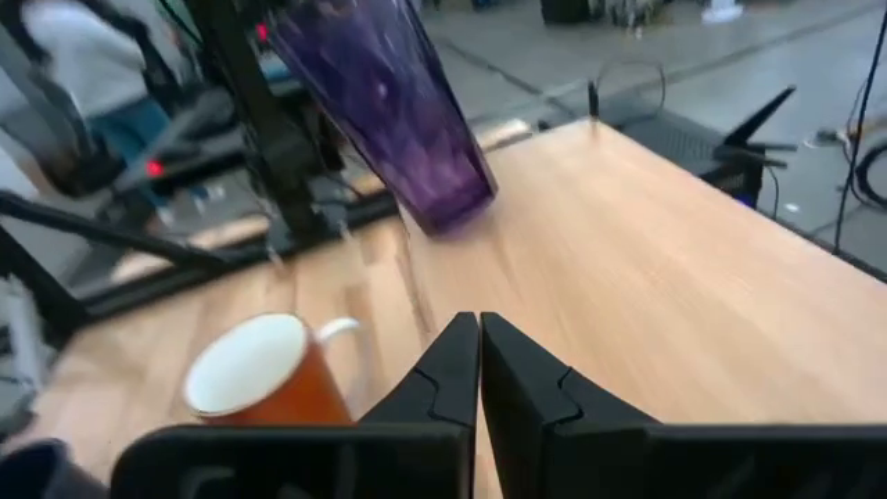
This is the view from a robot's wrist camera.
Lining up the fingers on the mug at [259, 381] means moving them 12.9 centimeters to the left and 12.7 centimeters down.
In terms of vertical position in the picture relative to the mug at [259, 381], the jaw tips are further up.
